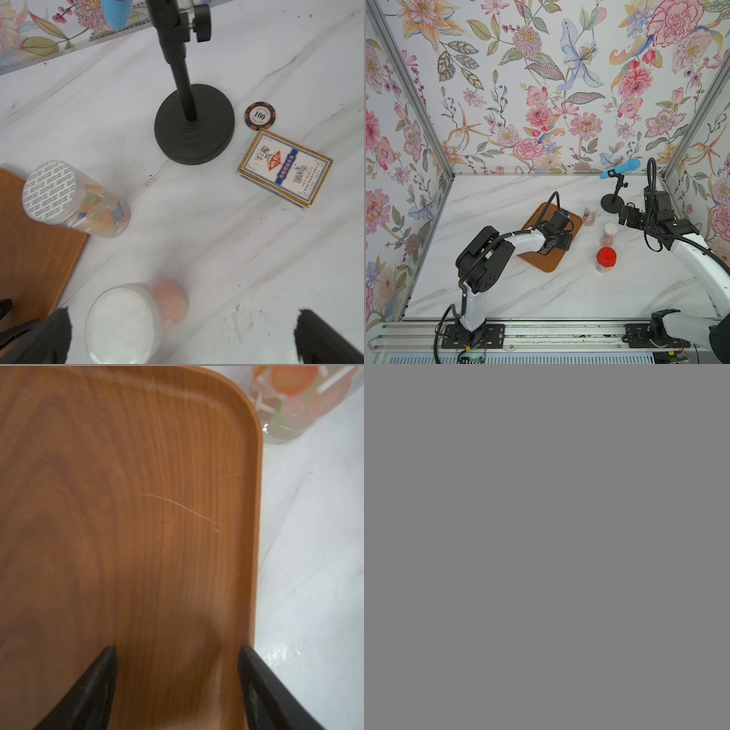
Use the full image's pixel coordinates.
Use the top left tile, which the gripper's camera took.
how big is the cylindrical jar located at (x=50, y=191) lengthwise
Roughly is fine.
Approximately 12 cm.

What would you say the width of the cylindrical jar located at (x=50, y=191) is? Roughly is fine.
Approximately 5 cm.

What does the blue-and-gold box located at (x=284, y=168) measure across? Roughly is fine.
Approximately 6 cm.

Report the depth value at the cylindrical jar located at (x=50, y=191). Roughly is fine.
Approximately 20 cm.

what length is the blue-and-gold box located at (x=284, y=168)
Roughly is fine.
Approximately 9 cm.

